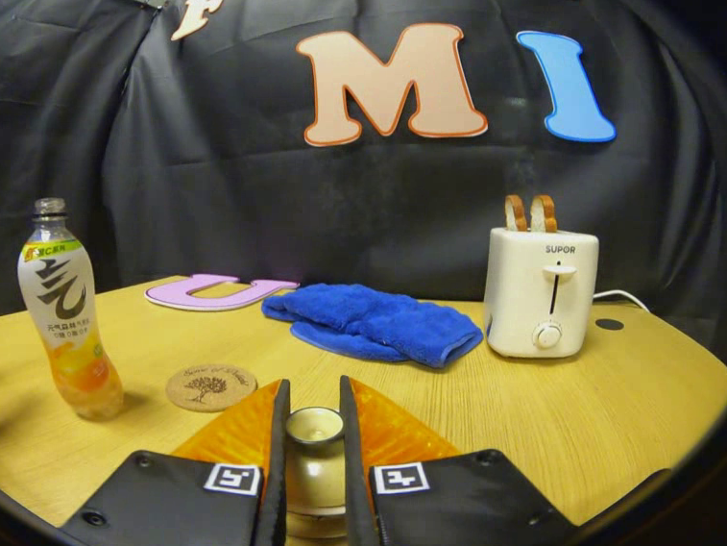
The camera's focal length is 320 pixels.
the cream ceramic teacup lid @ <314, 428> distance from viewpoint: 0.118 metres
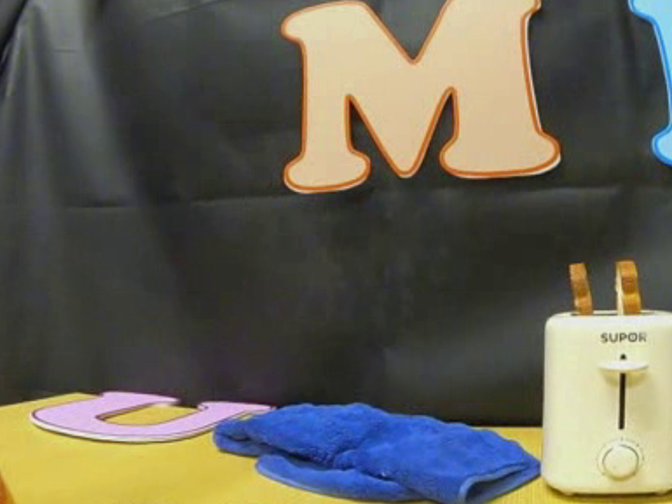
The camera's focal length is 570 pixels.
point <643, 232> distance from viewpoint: 0.638 metres
